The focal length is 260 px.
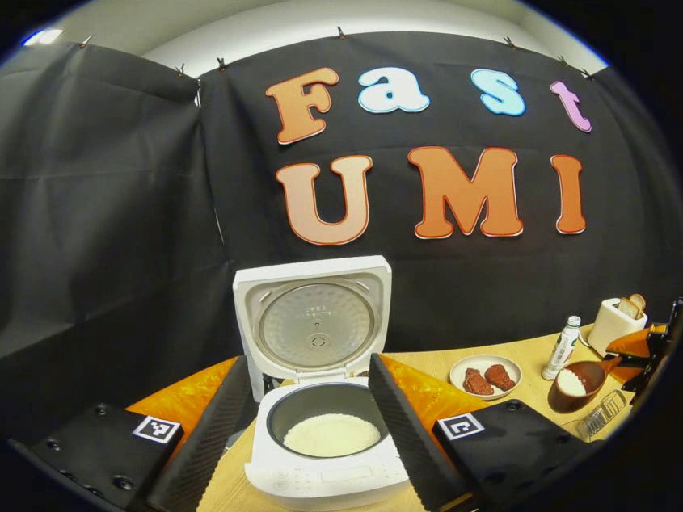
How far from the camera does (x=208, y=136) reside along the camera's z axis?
91.4 centimetres

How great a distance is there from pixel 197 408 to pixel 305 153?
2.956ft

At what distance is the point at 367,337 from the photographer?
0.434 meters

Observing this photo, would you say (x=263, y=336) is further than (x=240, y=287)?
Yes

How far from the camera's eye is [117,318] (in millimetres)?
453

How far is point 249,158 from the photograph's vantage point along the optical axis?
91.3 centimetres

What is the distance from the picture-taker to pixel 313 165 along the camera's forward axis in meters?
0.834

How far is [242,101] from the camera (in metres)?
0.858

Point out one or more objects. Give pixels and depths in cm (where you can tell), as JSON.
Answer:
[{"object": "white rice cooker", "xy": [324, 471]}, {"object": "plate", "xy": [486, 375], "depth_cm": 52.7}, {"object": "wooden spoon", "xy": [569, 386]}]

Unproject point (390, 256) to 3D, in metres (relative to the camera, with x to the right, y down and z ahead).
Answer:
(0.158, 0.002, 0.812)

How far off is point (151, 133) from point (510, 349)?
1.456 meters

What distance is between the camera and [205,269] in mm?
871

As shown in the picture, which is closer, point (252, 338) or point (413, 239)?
point (252, 338)

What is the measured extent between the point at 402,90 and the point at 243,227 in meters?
0.854

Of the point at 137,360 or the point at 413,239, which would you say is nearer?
the point at 137,360

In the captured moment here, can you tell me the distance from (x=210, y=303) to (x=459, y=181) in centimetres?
98.9

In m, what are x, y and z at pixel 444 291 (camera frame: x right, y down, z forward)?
(0.334, 0.129, 0.780)

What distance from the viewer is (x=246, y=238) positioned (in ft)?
3.269
